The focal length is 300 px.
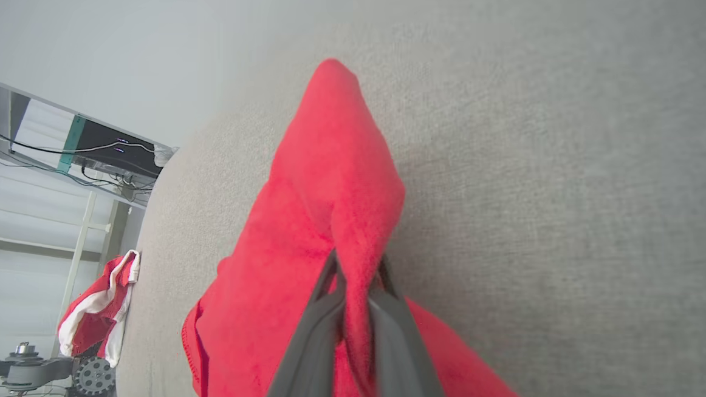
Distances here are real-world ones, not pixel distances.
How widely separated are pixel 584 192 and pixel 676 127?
35mm

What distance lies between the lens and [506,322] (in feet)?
0.37

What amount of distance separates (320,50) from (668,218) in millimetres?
274

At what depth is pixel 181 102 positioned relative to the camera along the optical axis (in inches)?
32.05

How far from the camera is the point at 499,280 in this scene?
120mm

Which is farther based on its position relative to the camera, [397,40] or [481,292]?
[397,40]

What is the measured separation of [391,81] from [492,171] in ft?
0.32

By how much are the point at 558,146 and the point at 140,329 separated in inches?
20.63

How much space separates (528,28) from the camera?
0.489ft

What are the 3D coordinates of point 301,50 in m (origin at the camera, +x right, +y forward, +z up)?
(-0.053, 0.321, 0.151)

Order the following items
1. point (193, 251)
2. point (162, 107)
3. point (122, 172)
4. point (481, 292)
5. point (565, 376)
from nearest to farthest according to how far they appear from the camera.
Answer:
1. point (565, 376)
2. point (481, 292)
3. point (193, 251)
4. point (162, 107)
5. point (122, 172)

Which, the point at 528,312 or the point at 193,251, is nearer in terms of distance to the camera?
the point at 528,312

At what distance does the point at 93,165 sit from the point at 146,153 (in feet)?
0.85

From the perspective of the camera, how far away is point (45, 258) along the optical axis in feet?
5.95

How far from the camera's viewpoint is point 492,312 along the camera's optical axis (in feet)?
0.39

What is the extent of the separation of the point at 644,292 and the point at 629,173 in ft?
0.14

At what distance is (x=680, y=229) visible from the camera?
0.09 meters

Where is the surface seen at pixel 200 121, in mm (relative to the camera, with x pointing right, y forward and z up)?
(-443, 891, 222)

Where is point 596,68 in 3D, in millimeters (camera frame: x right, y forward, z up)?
(99, 123, 52)

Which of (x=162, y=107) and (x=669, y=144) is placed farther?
(x=162, y=107)

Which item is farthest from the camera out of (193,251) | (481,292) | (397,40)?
(193,251)

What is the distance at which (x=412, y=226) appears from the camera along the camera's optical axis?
0.15 meters

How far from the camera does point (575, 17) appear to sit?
0.14 meters
